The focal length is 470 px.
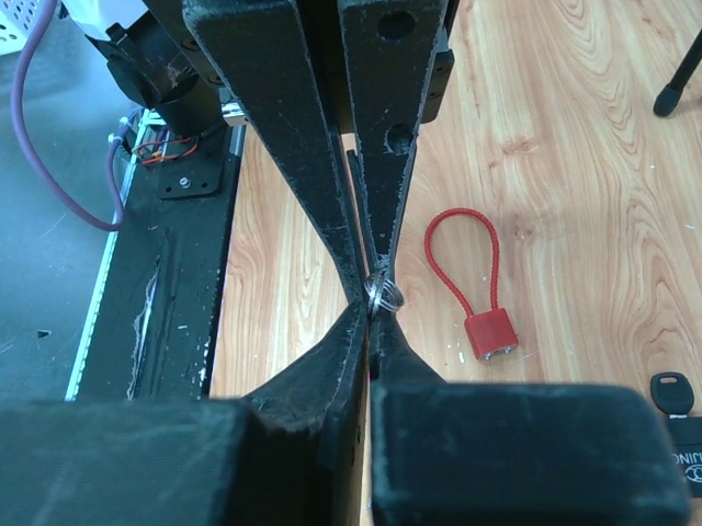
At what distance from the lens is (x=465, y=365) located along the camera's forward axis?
0.36 meters

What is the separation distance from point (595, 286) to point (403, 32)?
1.100ft

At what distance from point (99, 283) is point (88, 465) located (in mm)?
502

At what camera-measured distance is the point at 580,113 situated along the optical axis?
43.7 centimetres

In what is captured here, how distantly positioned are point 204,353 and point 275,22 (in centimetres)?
37.3

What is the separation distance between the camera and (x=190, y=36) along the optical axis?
4.28 inches

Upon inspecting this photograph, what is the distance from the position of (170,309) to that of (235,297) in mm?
63

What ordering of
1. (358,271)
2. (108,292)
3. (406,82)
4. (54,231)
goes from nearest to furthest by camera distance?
(406,82), (358,271), (108,292), (54,231)

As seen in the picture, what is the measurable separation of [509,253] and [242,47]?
34.0 centimetres

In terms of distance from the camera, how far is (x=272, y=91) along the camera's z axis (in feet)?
0.34

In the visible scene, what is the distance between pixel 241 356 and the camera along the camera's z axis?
41.3 centimetres

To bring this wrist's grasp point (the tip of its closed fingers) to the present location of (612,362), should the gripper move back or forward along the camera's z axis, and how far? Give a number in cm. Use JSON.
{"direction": "forward", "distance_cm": 18.9}

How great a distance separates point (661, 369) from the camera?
0.33m

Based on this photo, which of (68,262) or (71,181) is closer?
(68,262)

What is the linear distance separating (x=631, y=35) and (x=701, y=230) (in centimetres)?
23.3

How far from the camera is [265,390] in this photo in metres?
0.08

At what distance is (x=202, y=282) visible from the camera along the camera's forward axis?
0.46 metres

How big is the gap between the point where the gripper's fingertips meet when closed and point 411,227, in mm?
287

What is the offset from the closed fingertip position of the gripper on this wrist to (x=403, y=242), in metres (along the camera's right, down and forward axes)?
(0.041, -0.035, 0.274)

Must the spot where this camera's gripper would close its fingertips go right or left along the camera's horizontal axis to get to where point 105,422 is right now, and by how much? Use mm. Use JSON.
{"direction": "left", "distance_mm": 24}

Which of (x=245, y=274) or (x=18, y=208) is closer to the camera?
(x=245, y=274)

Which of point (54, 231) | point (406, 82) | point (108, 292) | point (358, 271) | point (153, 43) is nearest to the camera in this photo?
point (406, 82)

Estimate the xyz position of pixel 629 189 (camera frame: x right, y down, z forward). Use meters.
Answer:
(0.244, -0.065, 0.393)

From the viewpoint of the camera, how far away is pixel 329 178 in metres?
0.13

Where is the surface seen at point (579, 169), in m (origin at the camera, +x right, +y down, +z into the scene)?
(0.209, -0.086, 0.412)

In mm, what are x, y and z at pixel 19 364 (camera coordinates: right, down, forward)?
(-307, 94, 461)

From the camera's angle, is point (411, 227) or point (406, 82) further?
point (411, 227)
